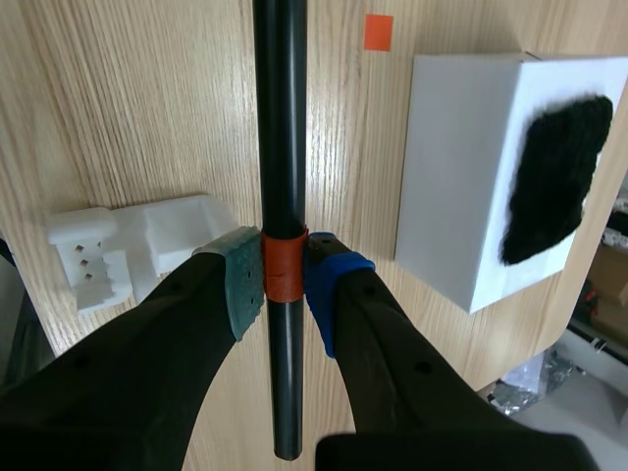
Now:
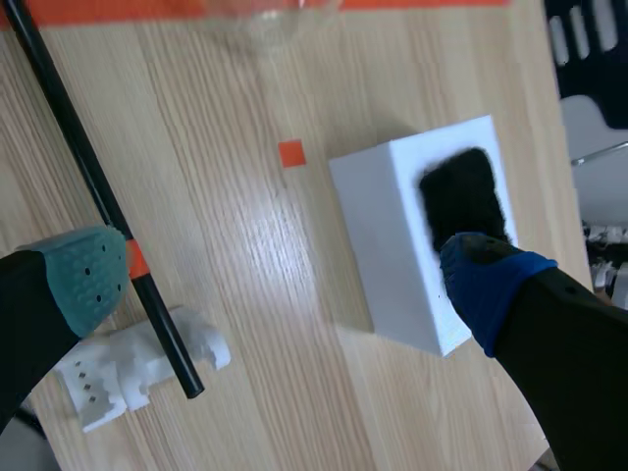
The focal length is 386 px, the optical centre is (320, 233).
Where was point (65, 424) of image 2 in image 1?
[55, 296]
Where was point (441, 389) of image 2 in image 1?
[431, 323]
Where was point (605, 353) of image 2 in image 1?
on the gripper
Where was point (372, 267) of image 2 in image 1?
[423, 198]
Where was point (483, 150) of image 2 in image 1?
[610, 103]
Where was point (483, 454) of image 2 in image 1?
hidden
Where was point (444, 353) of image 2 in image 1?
[472, 311]
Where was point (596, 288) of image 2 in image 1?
hidden
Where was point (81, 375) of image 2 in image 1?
[79, 248]
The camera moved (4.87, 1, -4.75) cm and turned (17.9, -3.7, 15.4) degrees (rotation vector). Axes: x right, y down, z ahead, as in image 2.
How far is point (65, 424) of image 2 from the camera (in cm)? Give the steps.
Same point in image 1: (55, 296)
Lens distortion: small
Corrected for the turn = (55, 296) rotated by (-17.9, 3.7, -15.4) degrees = (102, 499)
Disparity in y = 499 - 424 = 75 px
Pixels from centre = 499 - 233 = 266 px
Depth = (focal length * move down - pixels from centre * move ahead) / disparity = (386 * 1 - 266 * (-4.75)) / 75 = (386 - (-1263.5)) / 75 = 1649.5 / 75 = 22.0 cm
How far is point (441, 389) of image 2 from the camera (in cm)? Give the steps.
Same point in image 1: (431, 323)
Lens distortion: small
Corrected for the turn = (431, 323) rotated by (-17.9, 3.7, -15.4) degrees = (515, 424)
Disparity in x = 515 - 441 = 74 px
Pixels from centre = 515 - 320 = 195 px
Depth = (focal length * move right - pixels from centre * move ahead) / disparity = (386 * 4.87 - 195 * (-4.75)) / 74 = (1879.82 - (-926.25)) / 74 = 2806.07 / 74 = 37.9 cm
